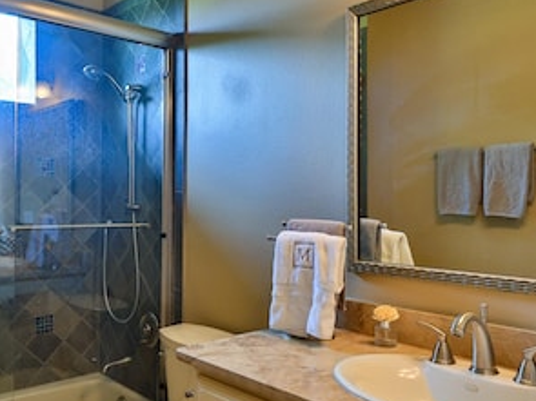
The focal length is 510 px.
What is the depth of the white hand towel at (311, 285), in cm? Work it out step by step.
Edges: (307, 231), (307, 338)
True size ≈ 32.1 cm
Size in the image = 338 - 231 = 107 px
Distance from the camera = focal length * true size / size in the image = 510 * 32.1 / 107 = 153.0 cm
